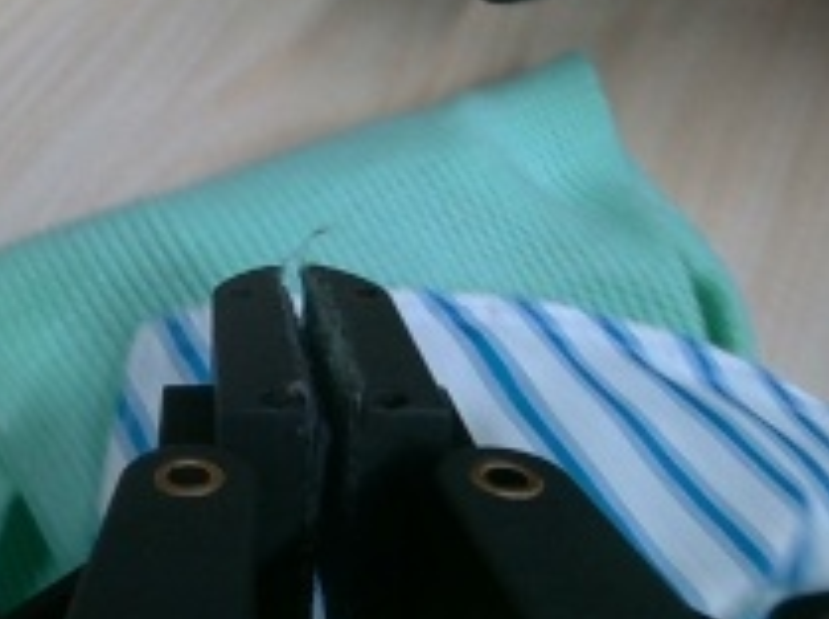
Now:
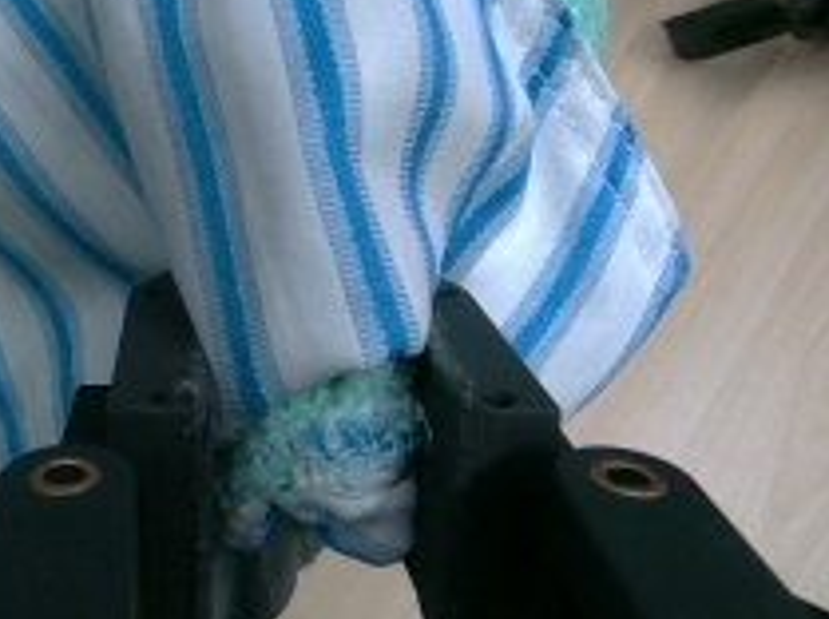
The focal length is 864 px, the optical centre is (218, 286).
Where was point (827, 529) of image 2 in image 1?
out of view
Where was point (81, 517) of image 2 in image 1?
on the gripper
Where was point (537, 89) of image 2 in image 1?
moved
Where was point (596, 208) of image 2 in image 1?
moved
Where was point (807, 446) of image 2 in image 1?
out of view
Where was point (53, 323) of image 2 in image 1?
out of view
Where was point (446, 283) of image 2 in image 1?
moved
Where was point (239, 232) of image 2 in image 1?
out of view
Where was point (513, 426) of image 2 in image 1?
on the gripper
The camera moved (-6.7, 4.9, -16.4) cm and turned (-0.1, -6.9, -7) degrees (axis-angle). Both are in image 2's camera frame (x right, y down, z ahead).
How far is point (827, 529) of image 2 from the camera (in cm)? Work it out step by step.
Same point in image 1: out of view, so can't triangulate
Estimated depth ≈ 29.2 cm
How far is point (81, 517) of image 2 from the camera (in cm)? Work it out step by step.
Same point in image 1: it moves with the camera, so can't triangulate
Estimated depth ≈ 6.4 cm
